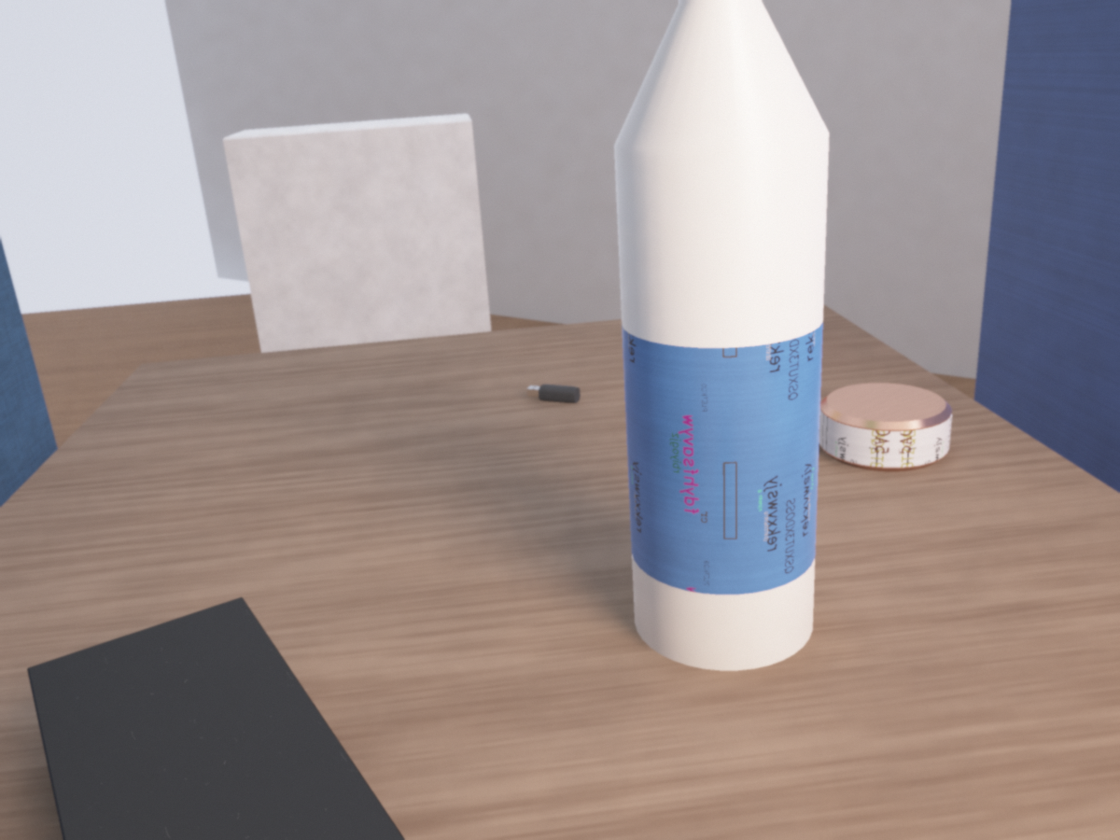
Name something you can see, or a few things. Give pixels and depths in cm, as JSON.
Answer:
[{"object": "can", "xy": [885, 427], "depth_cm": 62.2}]

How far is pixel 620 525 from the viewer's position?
0.588 metres

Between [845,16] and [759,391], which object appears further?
[845,16]

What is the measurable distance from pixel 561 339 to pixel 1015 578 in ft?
1.815

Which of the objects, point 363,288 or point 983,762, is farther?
point 363,288

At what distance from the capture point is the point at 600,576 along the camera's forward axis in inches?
20.98

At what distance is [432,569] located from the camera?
0.552 metres

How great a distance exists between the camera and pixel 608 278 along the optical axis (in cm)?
391.6

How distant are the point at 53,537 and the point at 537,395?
370 mm

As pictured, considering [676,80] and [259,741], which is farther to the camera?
[676,80]

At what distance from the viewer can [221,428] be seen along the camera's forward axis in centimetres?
79.4

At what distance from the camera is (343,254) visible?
6.569 ft

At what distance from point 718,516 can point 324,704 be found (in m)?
0.198

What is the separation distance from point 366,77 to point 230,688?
4.369 m

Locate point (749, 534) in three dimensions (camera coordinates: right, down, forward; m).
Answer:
(0.082, 0.050, 0.421)

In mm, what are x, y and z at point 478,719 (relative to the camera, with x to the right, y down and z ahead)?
(-36, 131, 425)

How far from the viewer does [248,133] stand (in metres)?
1.960

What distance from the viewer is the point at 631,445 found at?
1.449 feet
